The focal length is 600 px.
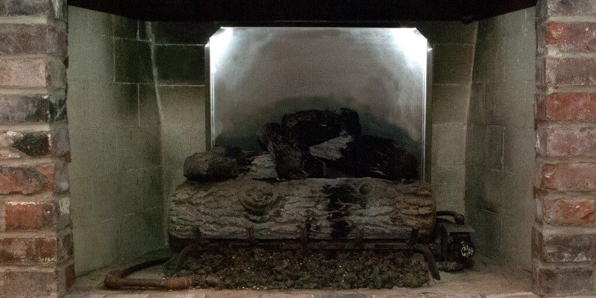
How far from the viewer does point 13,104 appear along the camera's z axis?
7.82 feet

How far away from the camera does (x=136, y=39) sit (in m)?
3.31

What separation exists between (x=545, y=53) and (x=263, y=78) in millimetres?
1501

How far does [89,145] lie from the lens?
2893 mm

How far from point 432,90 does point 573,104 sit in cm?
111

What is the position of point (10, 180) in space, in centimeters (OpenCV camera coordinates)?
(-113, 12, 240)

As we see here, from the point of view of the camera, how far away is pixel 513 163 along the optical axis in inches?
114

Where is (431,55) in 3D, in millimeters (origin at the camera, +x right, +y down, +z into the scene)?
(731, -513, 3264)

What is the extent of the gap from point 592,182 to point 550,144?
0.73 feet

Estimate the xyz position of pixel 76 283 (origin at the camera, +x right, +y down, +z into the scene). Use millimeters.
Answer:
(-994, 601, 2732)

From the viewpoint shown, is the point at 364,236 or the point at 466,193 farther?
the point at 466,193

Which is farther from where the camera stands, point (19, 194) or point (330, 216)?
point (330, 216)

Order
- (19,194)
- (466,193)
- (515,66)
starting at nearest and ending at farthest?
(19,194) < (515,66) < (466,193)

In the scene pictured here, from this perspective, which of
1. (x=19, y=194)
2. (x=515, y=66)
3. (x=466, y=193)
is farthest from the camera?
(x=466, y=193)

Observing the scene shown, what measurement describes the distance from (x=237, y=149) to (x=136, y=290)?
95 centimetres

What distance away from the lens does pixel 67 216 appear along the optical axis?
8.30ft

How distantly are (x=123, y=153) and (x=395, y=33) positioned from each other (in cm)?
159

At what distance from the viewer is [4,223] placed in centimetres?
242

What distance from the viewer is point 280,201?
2924mm

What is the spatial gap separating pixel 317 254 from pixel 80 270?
1117 mm

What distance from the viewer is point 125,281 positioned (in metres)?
2.59

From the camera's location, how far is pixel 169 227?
9.78ft
